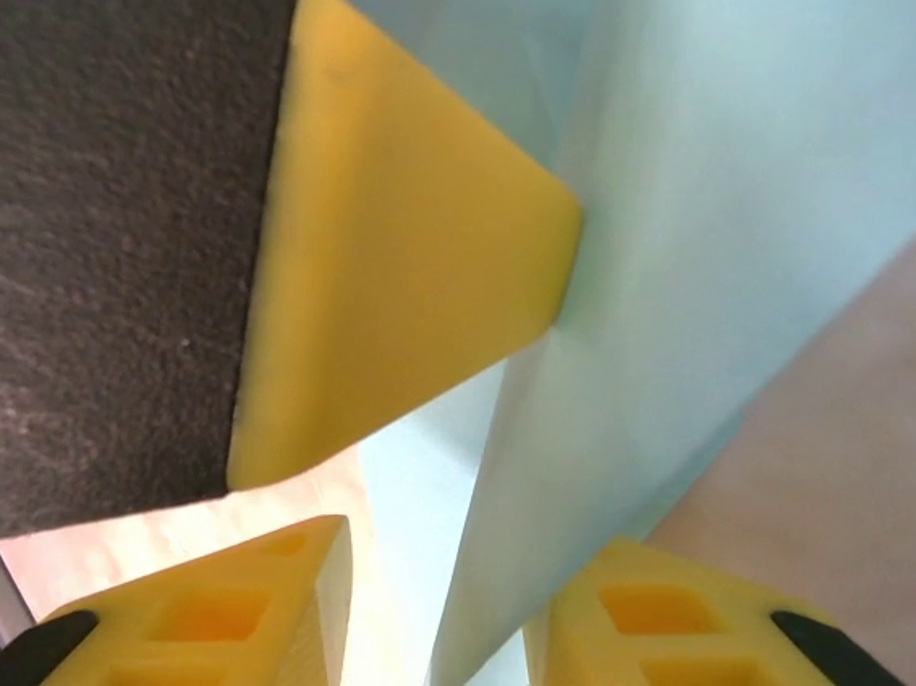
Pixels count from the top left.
Please say if the black matte block at 49,277 is on the left or right of the tool. -> left
Depth to the black matte block at 49,277, please. (in centimetres) Just the number. -> 3.6
What up/down adjustment of the end effector, in its own frame, centers it on the black matte block at 49,277 in centimetres? Just the number. Use signs: + is up. -> 5.8
